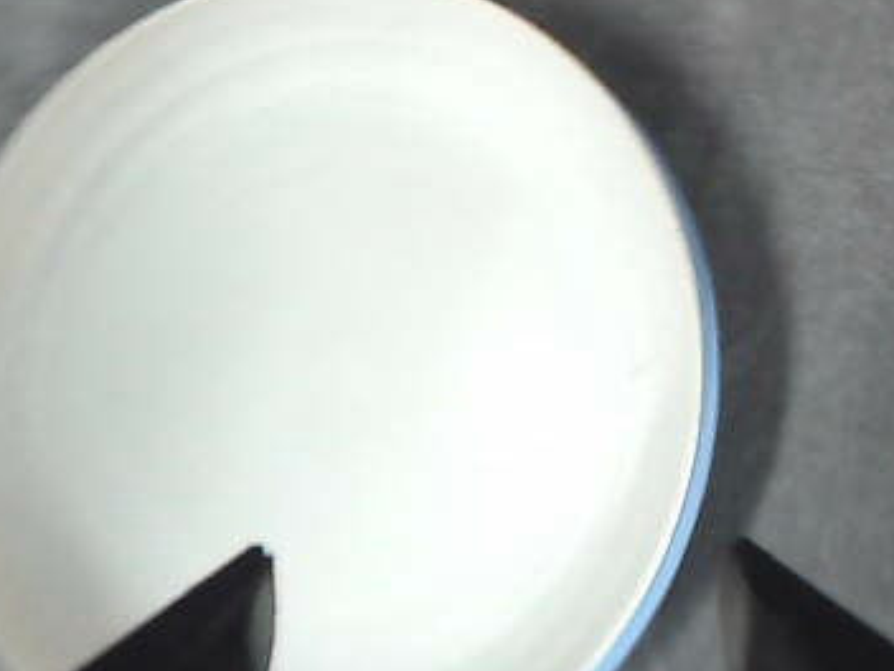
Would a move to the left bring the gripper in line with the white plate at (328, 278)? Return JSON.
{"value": true}
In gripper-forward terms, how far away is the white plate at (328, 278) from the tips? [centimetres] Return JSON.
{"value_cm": 18.2}
